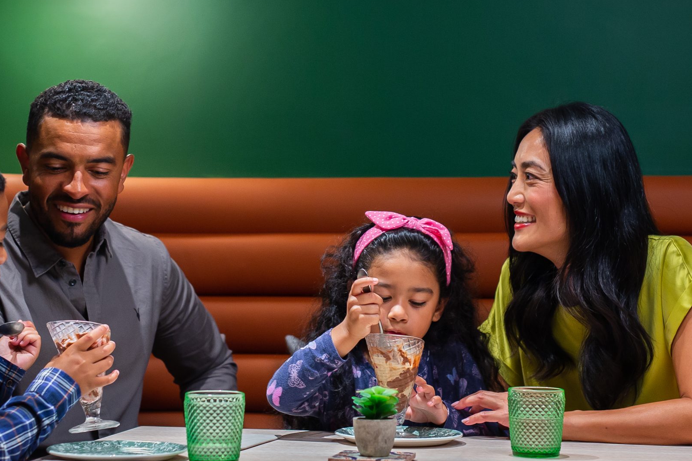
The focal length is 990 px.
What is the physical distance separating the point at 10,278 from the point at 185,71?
1.45 metres

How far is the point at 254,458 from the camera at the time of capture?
1.96 metres

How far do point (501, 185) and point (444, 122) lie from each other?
47cm

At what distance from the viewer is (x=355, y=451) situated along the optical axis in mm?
2041

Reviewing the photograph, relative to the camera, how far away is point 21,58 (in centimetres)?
392

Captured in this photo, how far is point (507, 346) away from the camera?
2770mm

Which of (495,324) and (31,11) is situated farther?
(31,11)

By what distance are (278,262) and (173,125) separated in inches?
32.9

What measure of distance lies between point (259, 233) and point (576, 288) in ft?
4.21

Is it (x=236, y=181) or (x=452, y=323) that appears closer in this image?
(x=452, y=323)

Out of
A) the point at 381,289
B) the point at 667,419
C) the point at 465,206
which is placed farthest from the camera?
the point at 465,206

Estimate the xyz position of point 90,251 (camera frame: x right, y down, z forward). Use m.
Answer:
(-0.75, 0.06, 2.86)

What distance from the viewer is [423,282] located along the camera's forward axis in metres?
2.72

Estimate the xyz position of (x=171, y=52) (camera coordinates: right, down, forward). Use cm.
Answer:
(-69, -71, 387)

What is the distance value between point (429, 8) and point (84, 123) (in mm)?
1506

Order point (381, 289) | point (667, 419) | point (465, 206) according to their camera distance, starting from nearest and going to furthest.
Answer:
point (667, 419) < point (381, 289) < point (465, 206)

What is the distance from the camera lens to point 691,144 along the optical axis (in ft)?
11.8

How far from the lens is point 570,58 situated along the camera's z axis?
3.65m

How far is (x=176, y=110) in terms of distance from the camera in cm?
386

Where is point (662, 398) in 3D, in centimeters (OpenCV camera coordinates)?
(79, 42, 251)

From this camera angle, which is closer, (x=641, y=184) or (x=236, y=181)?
(x=641, y=184)

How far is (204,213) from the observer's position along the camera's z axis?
11.3 feet

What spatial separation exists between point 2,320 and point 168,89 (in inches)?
60.1
